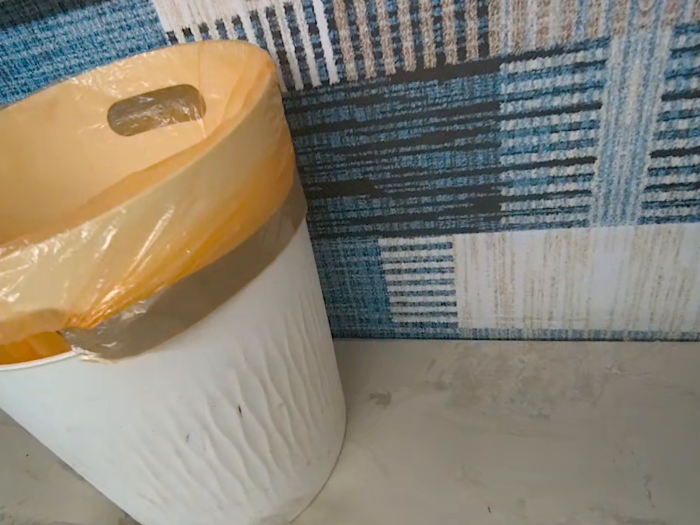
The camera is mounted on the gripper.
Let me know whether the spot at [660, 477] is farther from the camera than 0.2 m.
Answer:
yes
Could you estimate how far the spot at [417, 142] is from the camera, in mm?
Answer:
around 415 mm
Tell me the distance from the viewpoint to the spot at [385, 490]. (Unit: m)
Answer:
around 0.399 m
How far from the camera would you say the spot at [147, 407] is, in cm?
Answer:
around 26.0 cm
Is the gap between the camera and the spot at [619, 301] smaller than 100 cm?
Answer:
yes
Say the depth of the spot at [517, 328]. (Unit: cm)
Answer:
around 50.4 cm
